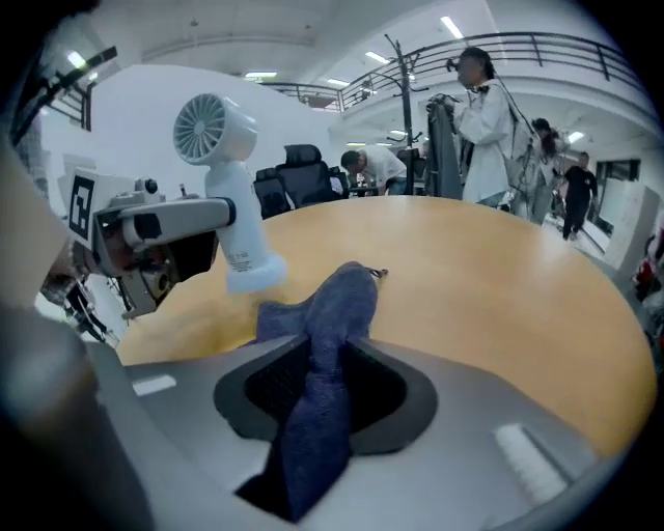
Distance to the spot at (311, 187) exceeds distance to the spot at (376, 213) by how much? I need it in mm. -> 931
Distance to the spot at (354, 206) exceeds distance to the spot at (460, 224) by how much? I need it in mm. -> 228
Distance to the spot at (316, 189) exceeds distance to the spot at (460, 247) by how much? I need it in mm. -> 1153
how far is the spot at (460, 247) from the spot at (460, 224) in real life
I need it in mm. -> 121
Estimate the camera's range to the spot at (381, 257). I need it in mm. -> 215
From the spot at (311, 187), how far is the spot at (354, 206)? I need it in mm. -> 1013
